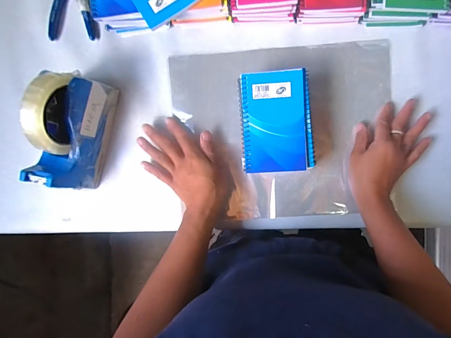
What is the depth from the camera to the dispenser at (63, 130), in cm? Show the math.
Edge pixels: (68, 73), (68, 188)
Real span across the view ≈ 15.9 cm
Span in pixels = 188 - 73 = 115 px
Focal length ≈ 290 px
Depth = focal length × real span / span in pixels = 290 × 15.9 / 115 = 40.1 cm
